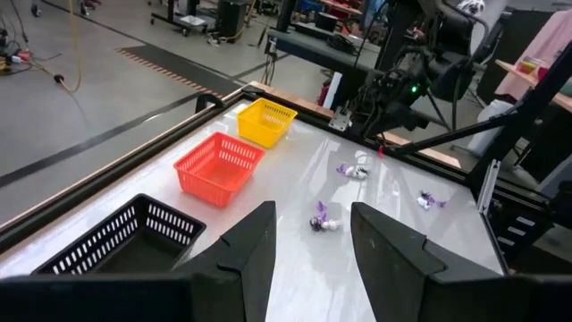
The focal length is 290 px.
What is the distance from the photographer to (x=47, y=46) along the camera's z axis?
269.8 centimetres

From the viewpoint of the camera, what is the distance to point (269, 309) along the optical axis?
1.265ft

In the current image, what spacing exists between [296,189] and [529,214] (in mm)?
682

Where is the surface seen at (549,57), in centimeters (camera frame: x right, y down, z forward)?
(316.2, -129.1, 348.0)

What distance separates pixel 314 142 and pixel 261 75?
9.981ft

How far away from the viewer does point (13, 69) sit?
7.430ft

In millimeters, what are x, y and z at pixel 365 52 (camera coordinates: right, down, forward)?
(330, -476, 1230)

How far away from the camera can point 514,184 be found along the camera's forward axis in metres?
0.868

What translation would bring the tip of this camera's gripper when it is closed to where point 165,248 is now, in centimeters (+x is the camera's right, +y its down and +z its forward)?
(-18.5, 10.1, 30.1)

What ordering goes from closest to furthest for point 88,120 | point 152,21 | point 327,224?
point 327,224, point 88,120, point 152,21

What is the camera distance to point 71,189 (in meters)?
0.435

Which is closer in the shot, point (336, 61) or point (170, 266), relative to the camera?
point (170, 266)

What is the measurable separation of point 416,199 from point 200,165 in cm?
50.5

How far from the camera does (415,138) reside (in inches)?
40.33

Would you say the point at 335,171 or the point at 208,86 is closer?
the point at 335,171

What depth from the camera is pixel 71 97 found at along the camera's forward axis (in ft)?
7.170

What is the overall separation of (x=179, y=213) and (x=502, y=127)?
31.15 inches

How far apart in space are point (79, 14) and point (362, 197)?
460.7cm

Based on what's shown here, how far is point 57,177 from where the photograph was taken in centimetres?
154.0

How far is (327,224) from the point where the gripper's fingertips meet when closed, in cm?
44.0

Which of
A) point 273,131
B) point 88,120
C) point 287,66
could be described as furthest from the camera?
point 287,66

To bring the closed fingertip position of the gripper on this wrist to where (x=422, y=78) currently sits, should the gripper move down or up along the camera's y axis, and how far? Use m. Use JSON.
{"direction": "up", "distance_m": 0.177}

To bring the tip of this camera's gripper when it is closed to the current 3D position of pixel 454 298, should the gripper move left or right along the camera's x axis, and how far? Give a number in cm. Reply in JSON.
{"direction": "right", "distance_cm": 1.9}

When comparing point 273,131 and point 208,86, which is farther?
point 208,86

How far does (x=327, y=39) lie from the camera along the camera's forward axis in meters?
1.223

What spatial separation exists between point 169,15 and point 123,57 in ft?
5.052

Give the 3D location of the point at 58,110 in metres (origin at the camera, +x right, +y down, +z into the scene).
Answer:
(-1.616, -0.377, 2.013)
